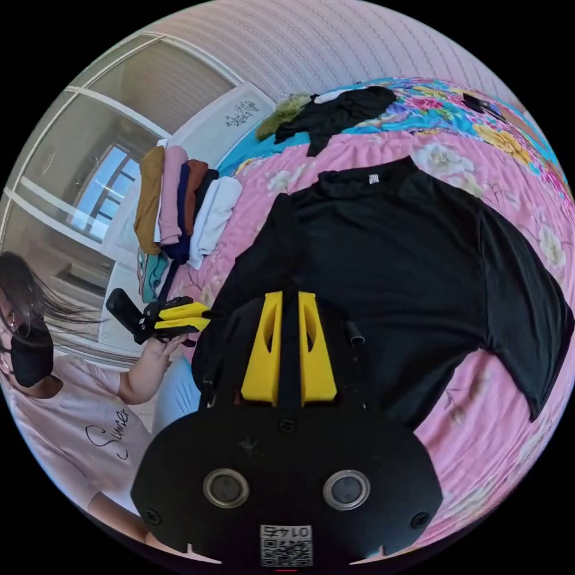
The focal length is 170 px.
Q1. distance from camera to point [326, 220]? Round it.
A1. Its depth is about 30 cm.

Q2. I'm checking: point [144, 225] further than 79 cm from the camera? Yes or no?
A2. no

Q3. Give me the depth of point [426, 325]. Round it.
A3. Estimated at 16 cm.

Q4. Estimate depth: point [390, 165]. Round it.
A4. 22 cm from the camera.

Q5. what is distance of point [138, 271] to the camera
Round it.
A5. Approximately 71 cm.

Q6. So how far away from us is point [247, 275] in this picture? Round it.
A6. Approximately 36 cm.

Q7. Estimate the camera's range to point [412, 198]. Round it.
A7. Estimated at 19 cm.

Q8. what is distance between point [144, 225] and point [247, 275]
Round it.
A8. Around 38 cm, point to point.

